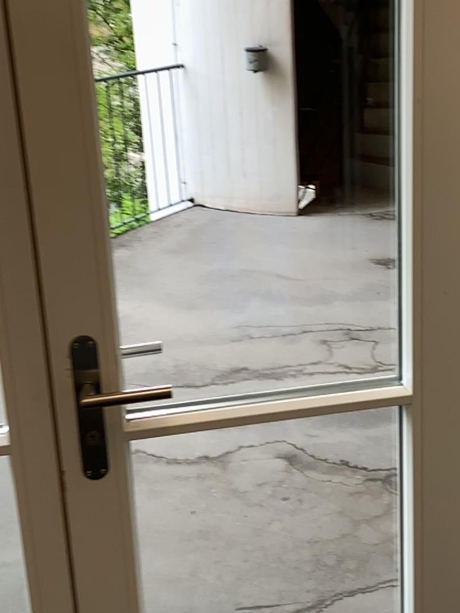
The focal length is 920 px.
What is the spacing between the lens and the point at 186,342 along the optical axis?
4160mm

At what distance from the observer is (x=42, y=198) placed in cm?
129

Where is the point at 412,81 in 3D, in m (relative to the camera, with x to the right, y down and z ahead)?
(0.27, -0.33, 1.34)

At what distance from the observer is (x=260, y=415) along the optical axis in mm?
1420

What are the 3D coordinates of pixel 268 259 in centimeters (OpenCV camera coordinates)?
(17, -21, 411)

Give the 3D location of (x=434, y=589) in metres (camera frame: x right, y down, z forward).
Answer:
(0.35, 0.49, 1.62)

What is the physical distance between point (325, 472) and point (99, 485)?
1.75 meters

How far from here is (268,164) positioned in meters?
3.99

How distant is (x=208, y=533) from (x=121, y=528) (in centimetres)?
133

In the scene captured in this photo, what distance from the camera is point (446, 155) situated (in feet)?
4.48

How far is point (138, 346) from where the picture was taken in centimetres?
413

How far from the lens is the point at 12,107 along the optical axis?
126 centimetres

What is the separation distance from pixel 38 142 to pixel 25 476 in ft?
1.68

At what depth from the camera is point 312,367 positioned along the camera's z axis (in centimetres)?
397

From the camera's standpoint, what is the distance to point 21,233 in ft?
4.28
